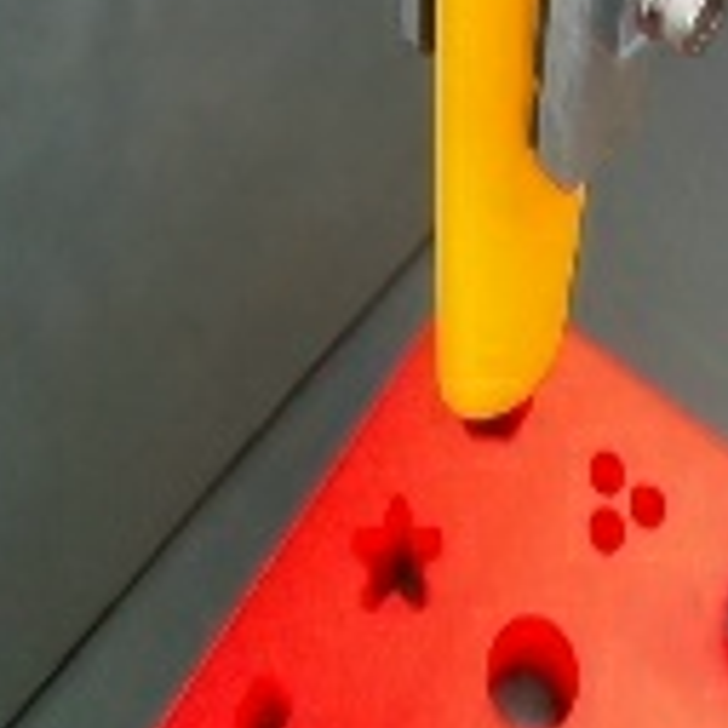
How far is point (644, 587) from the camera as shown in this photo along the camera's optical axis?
36.4 cm

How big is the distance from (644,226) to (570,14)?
0.41 metres

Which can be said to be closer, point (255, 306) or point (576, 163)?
point (576, 163)

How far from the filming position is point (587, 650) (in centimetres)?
35.6

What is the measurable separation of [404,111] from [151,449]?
186 millimetres

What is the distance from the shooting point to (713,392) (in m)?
0.45

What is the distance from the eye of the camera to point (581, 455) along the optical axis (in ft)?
1.28

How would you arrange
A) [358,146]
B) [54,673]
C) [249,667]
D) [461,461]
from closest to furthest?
1. [249,667]
2. [461,461]
3. [54,673]
4. [358,146]

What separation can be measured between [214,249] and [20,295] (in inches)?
3.47

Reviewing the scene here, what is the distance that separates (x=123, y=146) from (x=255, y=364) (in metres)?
0.10

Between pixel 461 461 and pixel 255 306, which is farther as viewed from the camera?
pixel 255 306

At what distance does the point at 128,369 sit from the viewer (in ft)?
1.41

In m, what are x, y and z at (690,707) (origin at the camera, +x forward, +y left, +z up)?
(0.343, -0.126, -0.099)

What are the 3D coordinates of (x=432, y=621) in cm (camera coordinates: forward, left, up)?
(36.8, -2.8, -7.7)

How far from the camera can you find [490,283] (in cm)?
16.8

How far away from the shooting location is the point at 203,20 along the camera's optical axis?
1.417 feet

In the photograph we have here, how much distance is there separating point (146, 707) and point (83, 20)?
23.1 cm

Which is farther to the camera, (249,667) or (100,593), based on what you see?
(100,593)

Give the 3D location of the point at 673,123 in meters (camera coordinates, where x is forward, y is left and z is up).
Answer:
(0.527, -0.189, 0.110)

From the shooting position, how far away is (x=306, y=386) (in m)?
0.47

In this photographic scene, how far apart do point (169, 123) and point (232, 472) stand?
13.2 cm

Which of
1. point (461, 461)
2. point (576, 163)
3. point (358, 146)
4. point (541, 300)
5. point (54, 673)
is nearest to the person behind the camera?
point (576, 163)

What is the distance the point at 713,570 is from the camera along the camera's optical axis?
1.191ft
